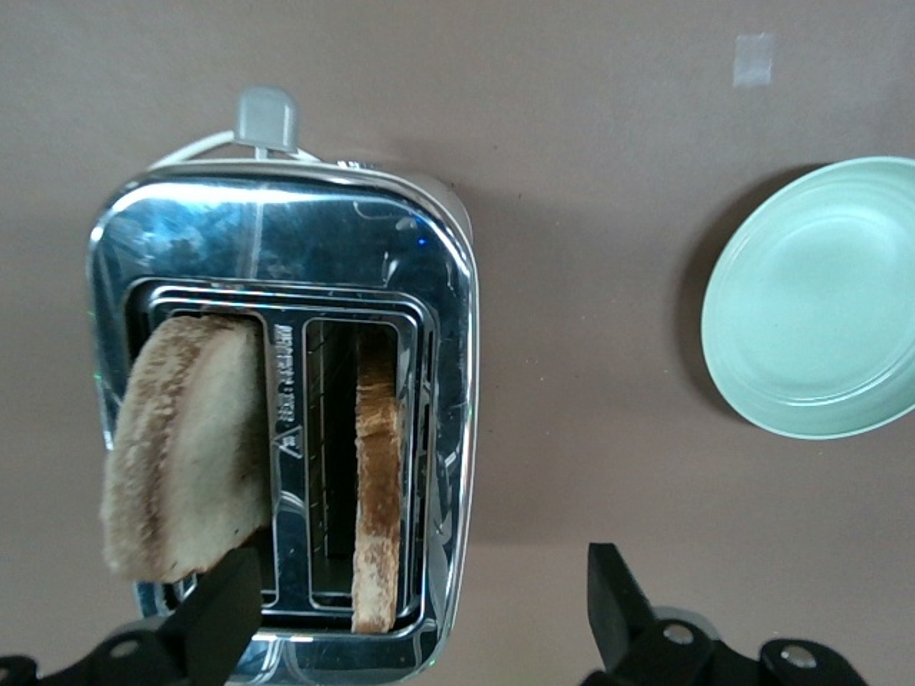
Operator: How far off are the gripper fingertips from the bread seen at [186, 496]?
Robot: Around 3.6 inches.
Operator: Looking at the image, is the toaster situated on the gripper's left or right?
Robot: Left.
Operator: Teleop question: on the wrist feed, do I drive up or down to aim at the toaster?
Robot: Up.
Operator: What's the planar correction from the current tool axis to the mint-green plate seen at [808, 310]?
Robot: 10.2 inches right, then 2.7 inches up.
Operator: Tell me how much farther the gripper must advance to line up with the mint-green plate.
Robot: Around 9.4 inches.
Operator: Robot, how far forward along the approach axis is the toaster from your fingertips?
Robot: Around 1.8 inches.
